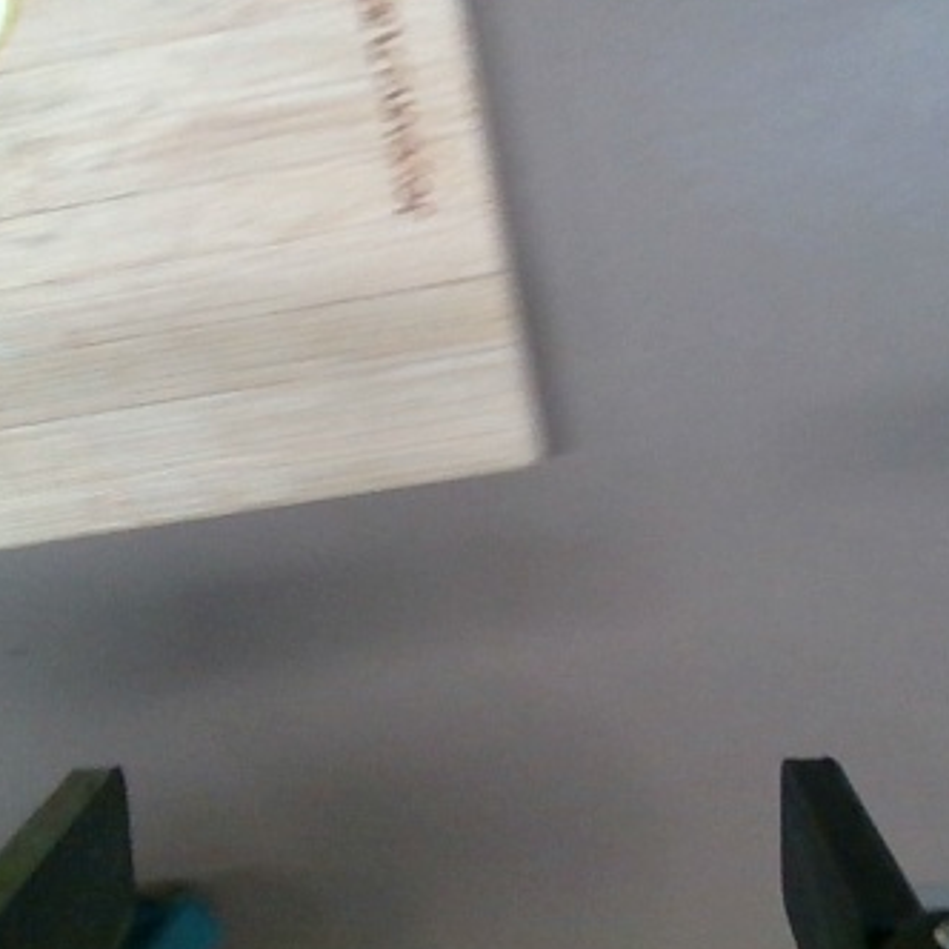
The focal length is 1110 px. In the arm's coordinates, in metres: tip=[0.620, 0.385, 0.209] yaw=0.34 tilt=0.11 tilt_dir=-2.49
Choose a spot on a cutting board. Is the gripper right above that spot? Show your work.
Cutting board: pixel (207, 224)
Spot straight below the gripper: (563, 459)
Offset right in the picture ≈ -0.109 m
Offset up in the picture ≈ 0.079 m
Picture right, in the arm's axes = (cos(yaw), sin(yaw)) = (cos(0.34), sin(0.34)) = (0.943, 0.333)
Picture up, in the arm's axes = (-sin(yaw), cos(yaw)) = (-0.333, 0.943)
Move = offset right * picture right + offset up * picture up = -0.109 * (0.943, 0.333) + 0.079 * (-0.333, 0.943) = (-0.129, 0.038) m
Target = tip + move = (0.620, 0.385) + (-0.129, 0.038) = (0.491, 0.423) m
Length of the move = sqrt((-0.129)^2 + 0.038^2) = 0.134 m
Lined up (within 0.02 m)? 0.134 >= 0.02, so no
